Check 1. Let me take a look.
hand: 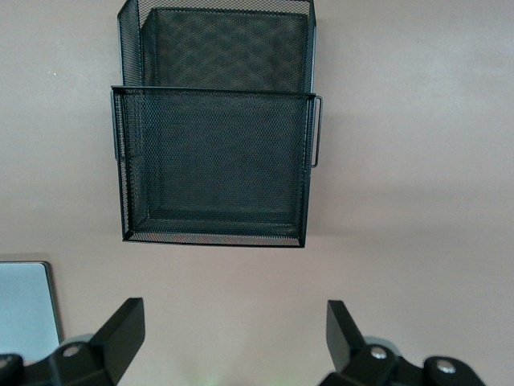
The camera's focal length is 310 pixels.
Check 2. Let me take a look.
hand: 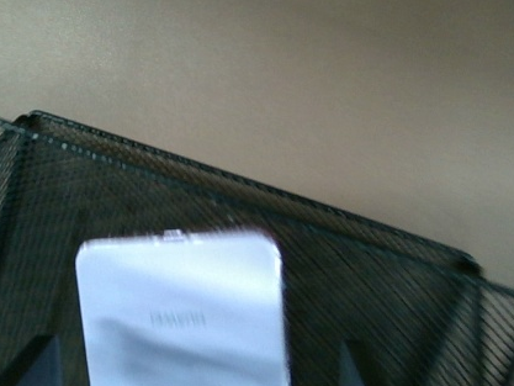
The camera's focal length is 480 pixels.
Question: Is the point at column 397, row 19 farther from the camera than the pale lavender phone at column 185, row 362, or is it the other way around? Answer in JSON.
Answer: {"result": "point at column 397, row 19"}

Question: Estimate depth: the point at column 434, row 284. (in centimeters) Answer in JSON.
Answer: {"result_cm": 24.8}

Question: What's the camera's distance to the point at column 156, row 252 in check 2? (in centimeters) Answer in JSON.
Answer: {"result_cm": 16.6}

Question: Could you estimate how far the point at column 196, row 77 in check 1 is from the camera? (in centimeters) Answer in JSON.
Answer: {"result_cm": 50.8}

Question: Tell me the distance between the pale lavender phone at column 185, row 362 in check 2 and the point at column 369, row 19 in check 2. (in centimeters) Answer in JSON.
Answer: {"result_cm": 17.8}

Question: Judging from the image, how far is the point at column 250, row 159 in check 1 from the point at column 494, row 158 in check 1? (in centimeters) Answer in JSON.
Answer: {"result_cm": 42.5}

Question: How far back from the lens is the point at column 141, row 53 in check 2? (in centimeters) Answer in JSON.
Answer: {"result_cm": 24.0}

